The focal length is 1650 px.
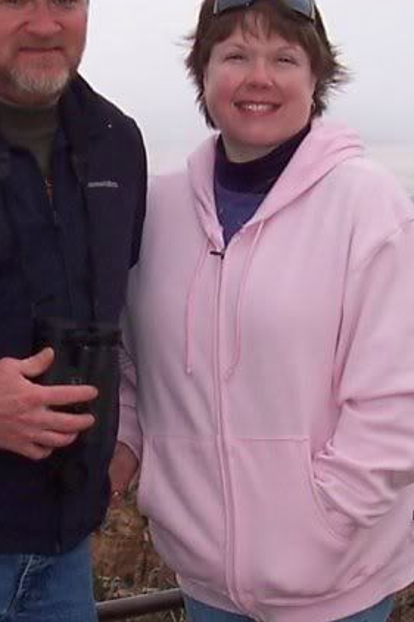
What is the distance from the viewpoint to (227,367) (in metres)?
2.63

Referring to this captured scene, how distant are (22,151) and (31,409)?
0.40 metres

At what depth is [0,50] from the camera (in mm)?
2455

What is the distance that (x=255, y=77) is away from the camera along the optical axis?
2663 mm

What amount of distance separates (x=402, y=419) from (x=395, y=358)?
0.31ft

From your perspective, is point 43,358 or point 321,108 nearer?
point 43,358

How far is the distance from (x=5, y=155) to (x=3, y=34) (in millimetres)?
177

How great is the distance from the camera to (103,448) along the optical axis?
8.49ft

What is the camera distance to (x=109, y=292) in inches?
101

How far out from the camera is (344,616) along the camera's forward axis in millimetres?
2699

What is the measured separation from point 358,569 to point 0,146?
891 millimetres

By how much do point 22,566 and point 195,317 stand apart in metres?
0.49

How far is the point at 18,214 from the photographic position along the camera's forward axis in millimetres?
2448

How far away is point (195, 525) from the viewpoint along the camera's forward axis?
272 cm

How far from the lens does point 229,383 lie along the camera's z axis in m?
2.64

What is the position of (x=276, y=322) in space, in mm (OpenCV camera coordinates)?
(109, 17, 2590)

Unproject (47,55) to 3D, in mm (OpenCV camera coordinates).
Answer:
(-235, -377, 2471)

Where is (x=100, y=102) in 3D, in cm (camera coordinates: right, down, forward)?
(-17, -33, 267)

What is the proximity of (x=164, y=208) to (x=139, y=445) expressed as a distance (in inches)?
16.2
